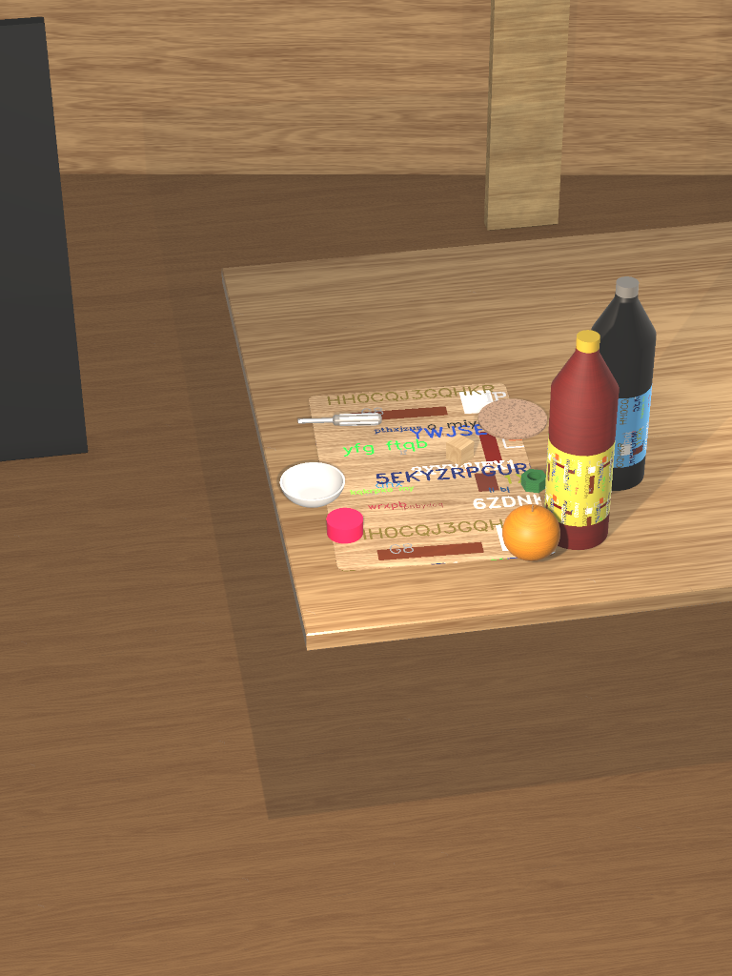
Where along the depth axis is the cube at [459, 449], counting from the camera?
=> Roughly 3.00 m from the viewpoint.
What's the depth to the screwdriver at [347, 419]?
=> I'd say 3.09 m.
Ranking the point at [292, 495] and the point at [267, 503] by distance from the camera, which comes out farther?
=> Farther: the point at [267, 503]
I want to know how far the bottle at [631, 377] is from the camera.
=> The depth is 2.86 m.
Estimate depth: the coaster at [512, 419].
=> 3.10 m or so.
What is the direct line distance between the coaster at [512, 419] and the screwdriver at [347, 419]?
=> Just about 0.24 m.
